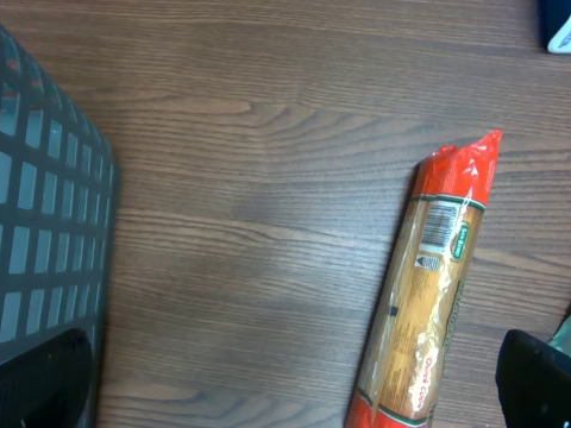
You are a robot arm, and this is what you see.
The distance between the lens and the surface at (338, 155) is 38.2 cm.
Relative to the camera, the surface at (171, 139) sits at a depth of 38.7 cm.
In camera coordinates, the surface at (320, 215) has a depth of 37.4 cm.
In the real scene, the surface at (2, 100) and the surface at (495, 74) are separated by 41.8 cm, point to point.
